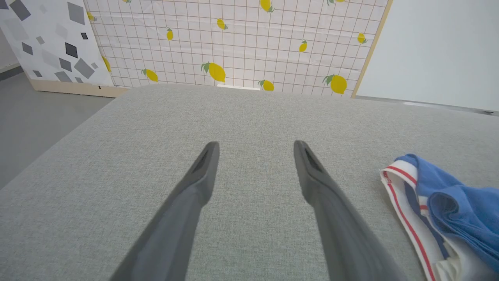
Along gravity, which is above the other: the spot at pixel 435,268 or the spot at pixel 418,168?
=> The spot at pixel 418,168
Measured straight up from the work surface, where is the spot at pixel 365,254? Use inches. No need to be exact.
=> About 5in
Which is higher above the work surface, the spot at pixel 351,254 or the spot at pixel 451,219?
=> The spot at pixel 351,254
